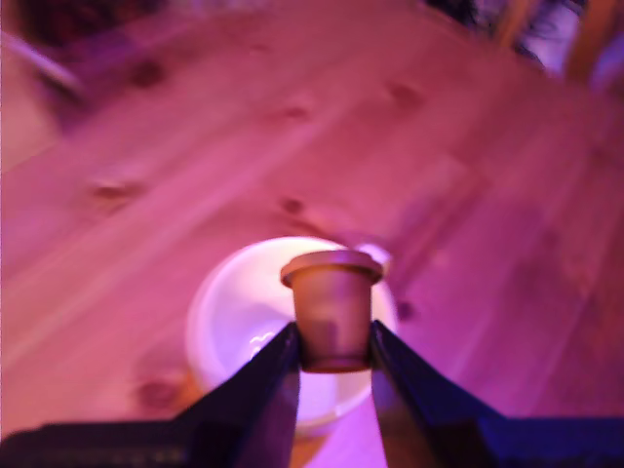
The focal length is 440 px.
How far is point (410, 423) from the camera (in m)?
0.081
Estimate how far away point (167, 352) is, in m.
0.247
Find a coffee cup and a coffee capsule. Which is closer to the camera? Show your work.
Coffee cup: pixel (230, 311), depth ≈ 19.9 cm
Coffee capsule: pixel (332, 307), depth ≈ 11.9 cm
Compare the depths: 11.9 < 19.9
Closer to the camera: coffee capsule
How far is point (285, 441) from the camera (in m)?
0.101
